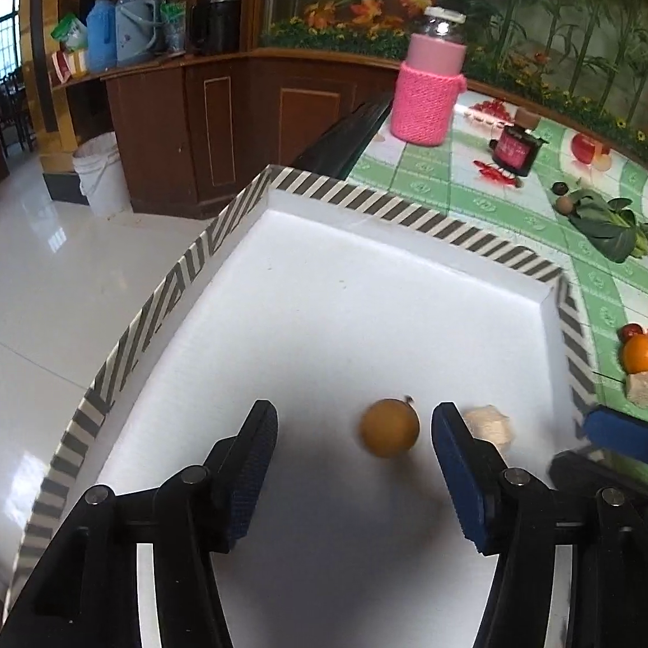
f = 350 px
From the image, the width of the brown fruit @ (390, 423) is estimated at 1.0 in.
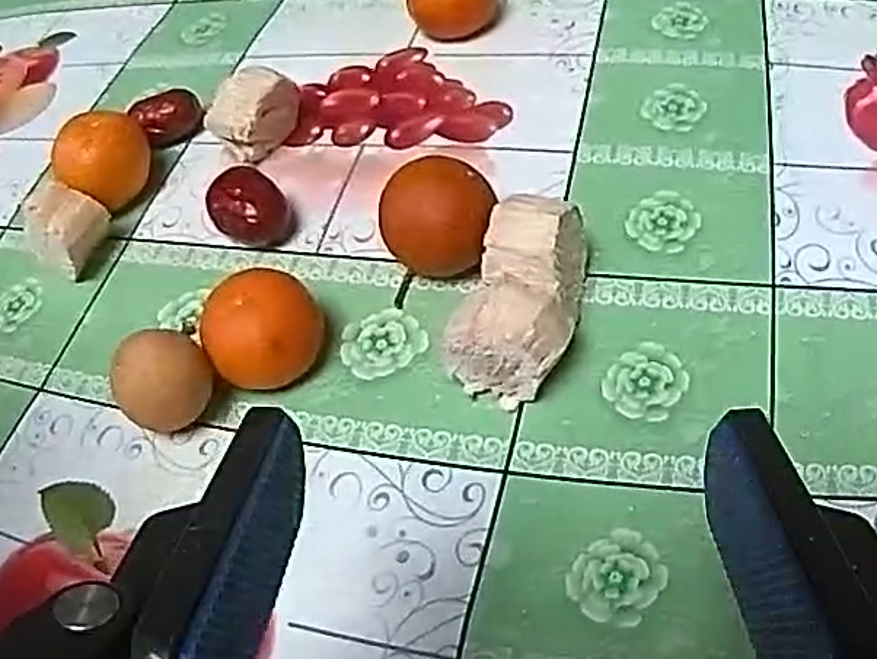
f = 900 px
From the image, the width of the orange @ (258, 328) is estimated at 1.2 in.
